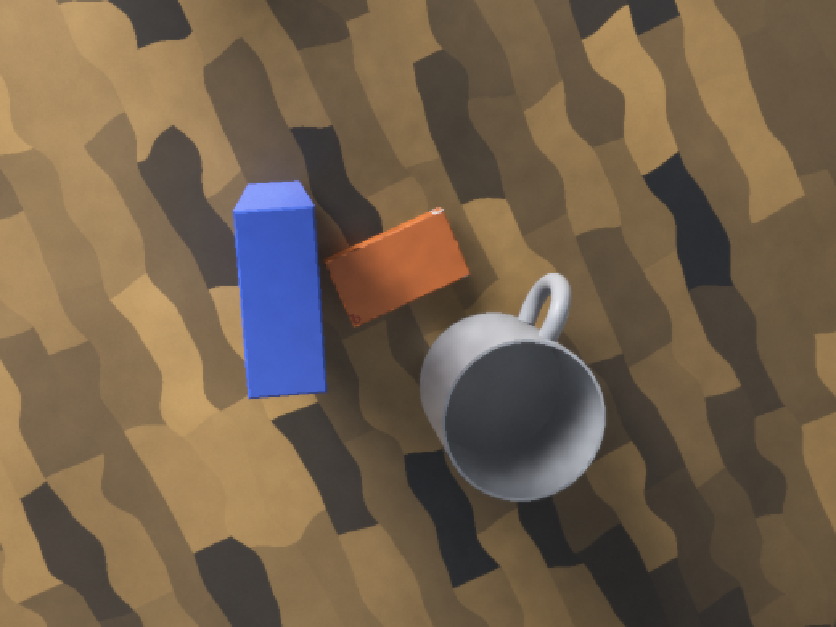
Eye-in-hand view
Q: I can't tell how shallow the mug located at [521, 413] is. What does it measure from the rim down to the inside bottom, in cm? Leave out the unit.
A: 8
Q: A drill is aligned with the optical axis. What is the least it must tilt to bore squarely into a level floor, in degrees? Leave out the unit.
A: 12
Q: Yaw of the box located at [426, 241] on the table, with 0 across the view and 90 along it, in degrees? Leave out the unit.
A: 24
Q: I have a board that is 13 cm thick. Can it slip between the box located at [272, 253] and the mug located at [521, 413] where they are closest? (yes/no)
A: No
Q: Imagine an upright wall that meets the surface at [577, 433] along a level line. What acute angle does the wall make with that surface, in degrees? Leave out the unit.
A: 0
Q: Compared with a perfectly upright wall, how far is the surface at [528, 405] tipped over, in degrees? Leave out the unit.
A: 90
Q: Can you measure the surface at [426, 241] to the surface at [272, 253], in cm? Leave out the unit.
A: 22
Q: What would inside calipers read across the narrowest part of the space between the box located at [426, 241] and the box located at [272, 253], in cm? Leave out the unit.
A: 1
